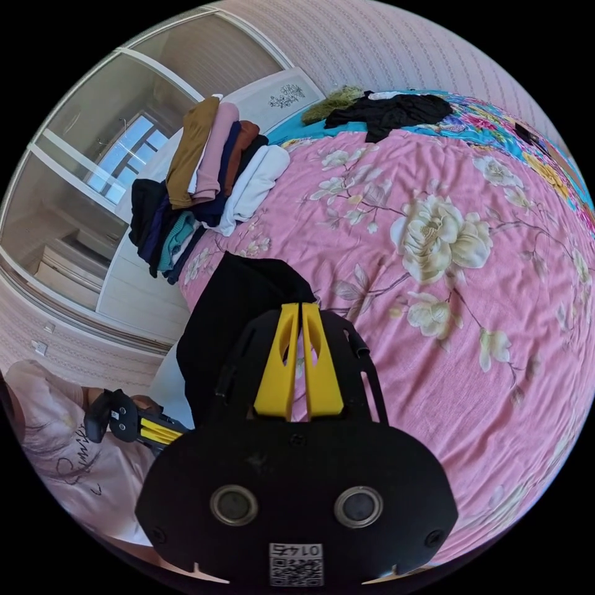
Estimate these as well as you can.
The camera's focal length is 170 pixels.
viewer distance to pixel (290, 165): 44 centimeters
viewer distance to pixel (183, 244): 55 centimeters
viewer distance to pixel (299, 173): 40 centimeters
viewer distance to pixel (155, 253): 50 centimeters
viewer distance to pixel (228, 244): 43 centimeters
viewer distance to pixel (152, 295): 106 centimeters
